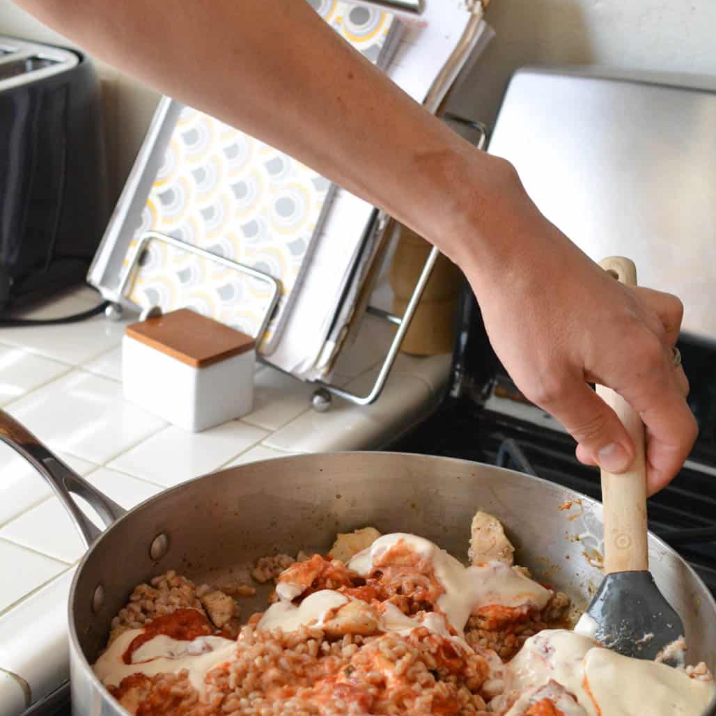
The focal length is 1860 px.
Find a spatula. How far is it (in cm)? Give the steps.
Position in the image: (627, 547)
Edge pixels: (611, 258), (638, 657)
Span in the image = √((638 − 611)² + (657 − 258)²) = 400 px
Real span ≈ 19.8 cm
Depth = focal length × real span ÷ span in the image = 1860 × 19.8 ÷ 400 = 92.1 cm
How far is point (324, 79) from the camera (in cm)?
82.3
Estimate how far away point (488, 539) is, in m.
1.001
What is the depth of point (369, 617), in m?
0.900
